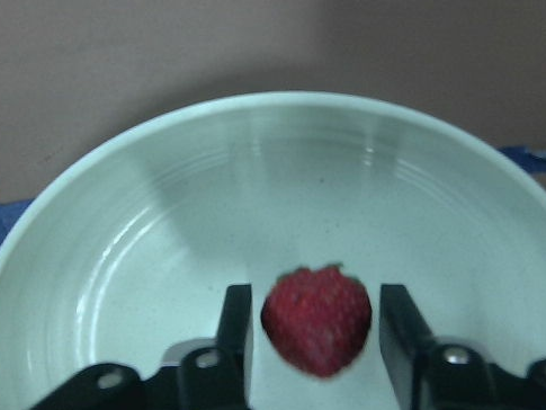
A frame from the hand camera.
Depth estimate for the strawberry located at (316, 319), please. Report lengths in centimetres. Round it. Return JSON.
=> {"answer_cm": 14}
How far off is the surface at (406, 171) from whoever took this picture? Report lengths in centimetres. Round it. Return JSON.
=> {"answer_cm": 15}
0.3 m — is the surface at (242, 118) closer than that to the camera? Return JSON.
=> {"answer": true}
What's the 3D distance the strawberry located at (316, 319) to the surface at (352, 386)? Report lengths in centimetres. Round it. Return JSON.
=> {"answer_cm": 6}
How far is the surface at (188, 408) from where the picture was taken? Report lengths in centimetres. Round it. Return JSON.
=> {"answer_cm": 9}
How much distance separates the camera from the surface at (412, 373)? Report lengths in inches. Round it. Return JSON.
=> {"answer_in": 5}
